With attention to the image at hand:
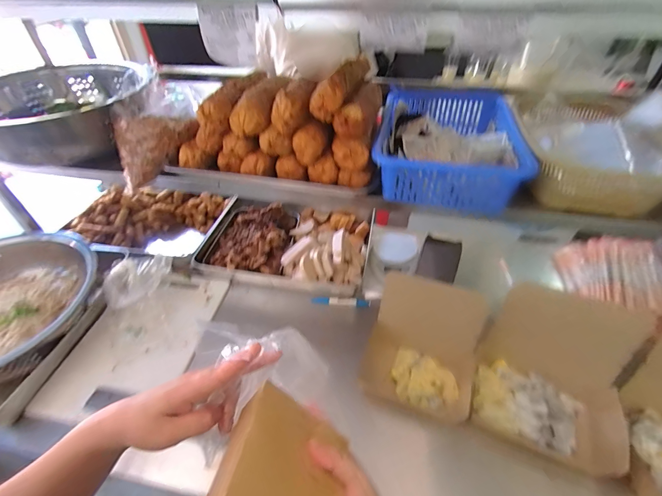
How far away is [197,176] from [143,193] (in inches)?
18.99

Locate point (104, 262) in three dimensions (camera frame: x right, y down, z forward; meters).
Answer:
(-0.543, 0.033, 0.787)

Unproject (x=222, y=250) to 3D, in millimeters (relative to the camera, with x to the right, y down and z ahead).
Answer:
(-262, 5, 794)

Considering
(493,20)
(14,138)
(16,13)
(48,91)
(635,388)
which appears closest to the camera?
(493,20)

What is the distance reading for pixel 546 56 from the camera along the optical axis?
134.8cm

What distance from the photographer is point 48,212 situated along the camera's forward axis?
1.299 m

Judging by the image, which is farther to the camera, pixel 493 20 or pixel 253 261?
pixel 253 261

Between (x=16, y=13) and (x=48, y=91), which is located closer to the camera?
(x=16, y=13)

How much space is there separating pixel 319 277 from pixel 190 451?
0.393m

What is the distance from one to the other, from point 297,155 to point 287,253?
28.9 cm

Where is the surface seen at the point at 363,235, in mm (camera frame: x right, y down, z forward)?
(87, -34, 877)

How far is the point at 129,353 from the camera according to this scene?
656 mm

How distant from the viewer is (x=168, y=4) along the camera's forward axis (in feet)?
1.332

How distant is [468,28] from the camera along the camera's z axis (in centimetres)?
37.2

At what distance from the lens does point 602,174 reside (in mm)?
452

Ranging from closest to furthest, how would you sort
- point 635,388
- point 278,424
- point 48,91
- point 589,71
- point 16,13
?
point 278,424 < point 16,13 < point 635,388 < point 48,91 < point 589,71

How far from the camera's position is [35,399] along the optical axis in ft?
1.909

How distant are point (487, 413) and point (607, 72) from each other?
163.5 cm

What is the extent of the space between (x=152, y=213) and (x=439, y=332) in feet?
2.656

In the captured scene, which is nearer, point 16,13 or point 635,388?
point 16,13

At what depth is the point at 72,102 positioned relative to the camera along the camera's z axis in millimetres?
748

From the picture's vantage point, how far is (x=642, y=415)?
1.784 feet

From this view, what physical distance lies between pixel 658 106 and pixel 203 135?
0.761 metres
